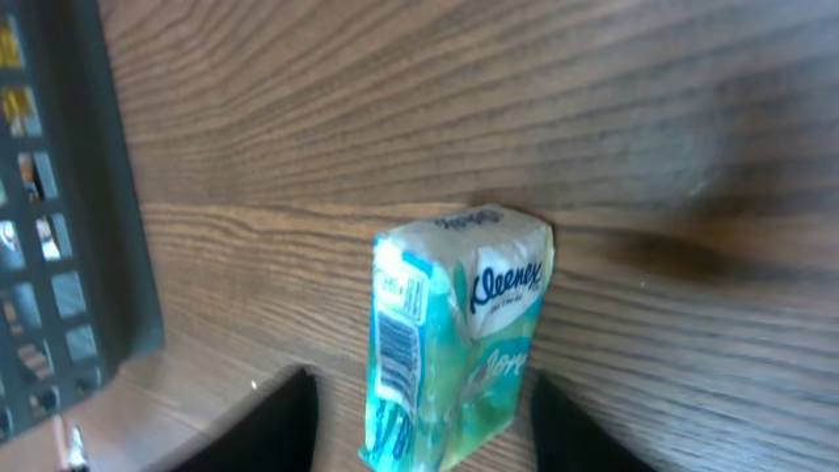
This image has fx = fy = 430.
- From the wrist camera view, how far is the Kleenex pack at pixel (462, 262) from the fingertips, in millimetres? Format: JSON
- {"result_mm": 30}
